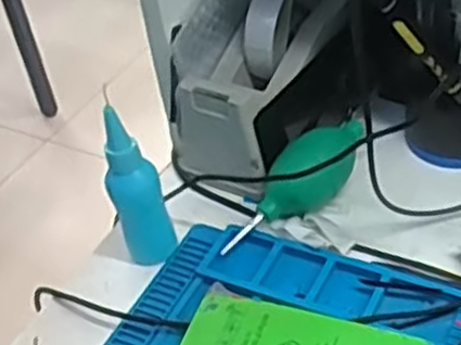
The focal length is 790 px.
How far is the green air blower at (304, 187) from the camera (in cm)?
57.4
